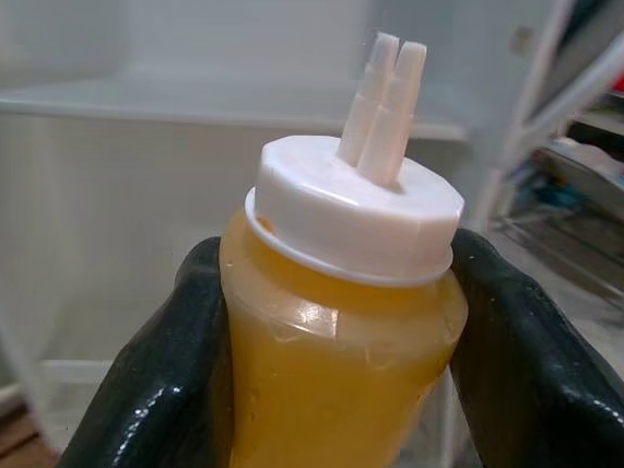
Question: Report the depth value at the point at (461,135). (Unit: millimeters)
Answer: approximately 273 mm

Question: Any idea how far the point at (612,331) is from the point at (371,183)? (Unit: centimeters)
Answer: approximately 121.6 cm

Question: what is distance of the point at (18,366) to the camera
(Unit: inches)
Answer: approximately 13.3 in

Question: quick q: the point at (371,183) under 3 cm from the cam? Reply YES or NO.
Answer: NO

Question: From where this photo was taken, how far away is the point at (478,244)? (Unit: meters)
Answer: approximately 0.084 m

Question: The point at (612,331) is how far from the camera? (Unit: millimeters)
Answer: approximately 1034 mm

